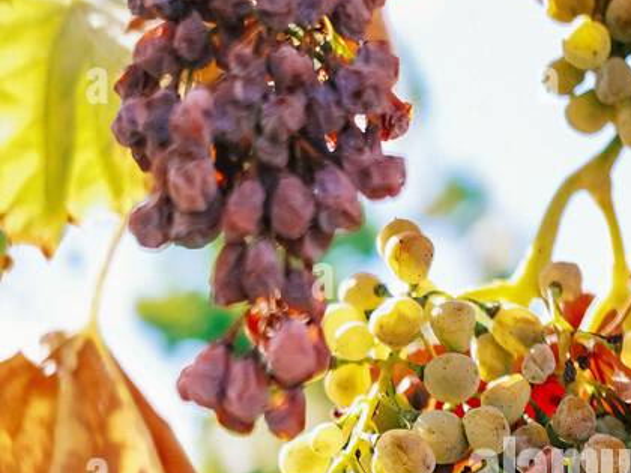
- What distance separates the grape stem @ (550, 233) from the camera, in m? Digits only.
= 0.656
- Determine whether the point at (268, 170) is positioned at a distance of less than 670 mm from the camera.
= yes
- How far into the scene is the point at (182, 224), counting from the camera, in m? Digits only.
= 0.483
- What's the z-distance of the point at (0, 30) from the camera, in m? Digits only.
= 0.718
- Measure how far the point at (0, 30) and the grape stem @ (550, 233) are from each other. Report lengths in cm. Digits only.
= 18.8
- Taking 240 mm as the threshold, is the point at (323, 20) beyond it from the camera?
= yes
